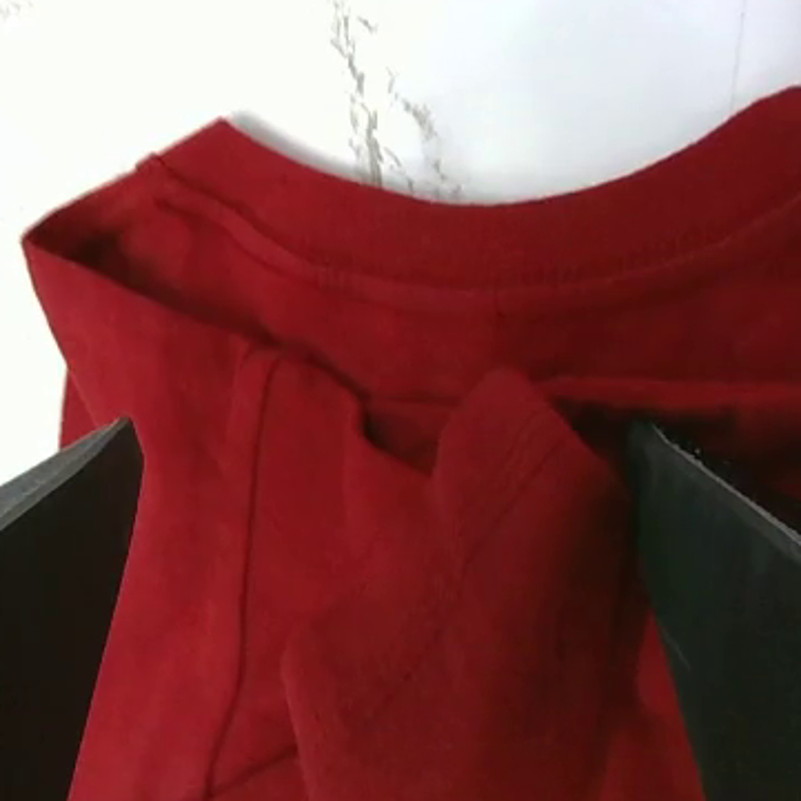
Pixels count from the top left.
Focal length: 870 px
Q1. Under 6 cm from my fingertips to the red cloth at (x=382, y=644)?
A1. Yes

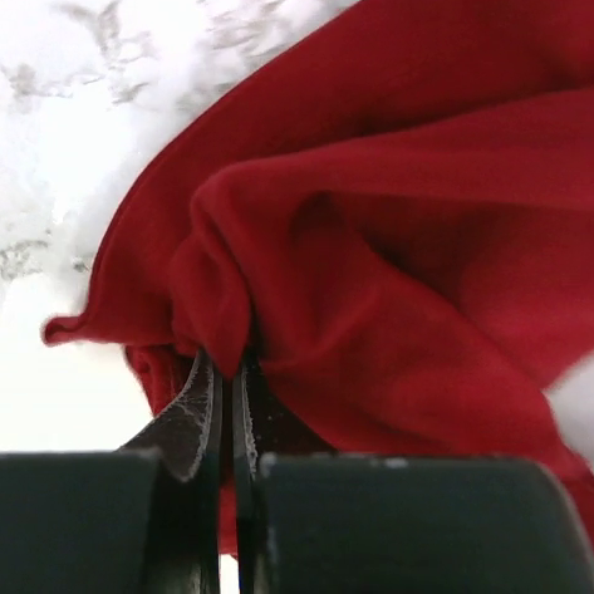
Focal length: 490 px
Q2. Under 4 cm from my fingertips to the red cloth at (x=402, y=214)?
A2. No

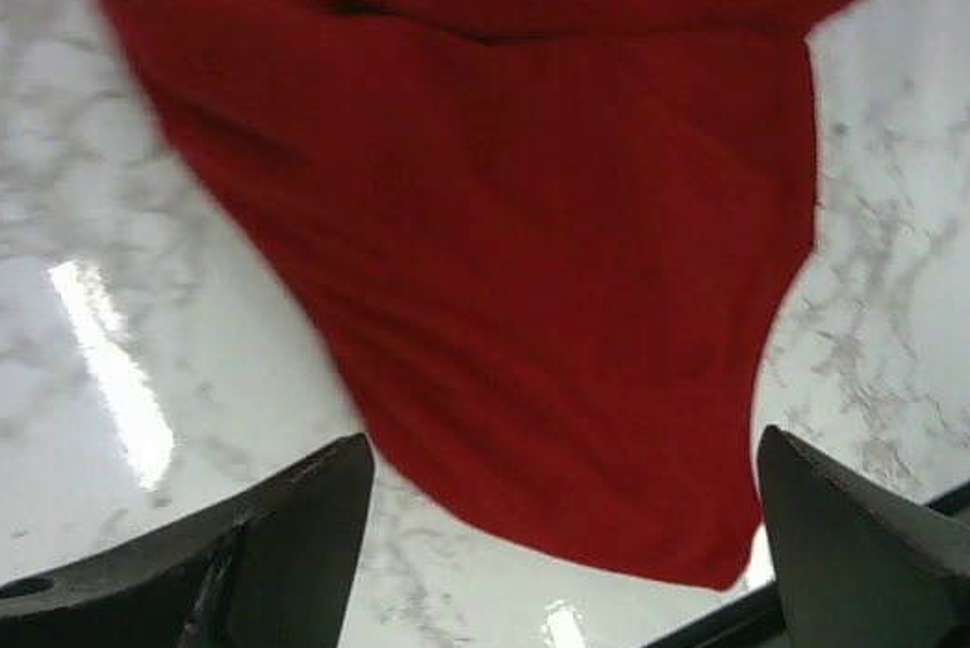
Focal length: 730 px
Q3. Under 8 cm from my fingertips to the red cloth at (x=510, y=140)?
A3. No

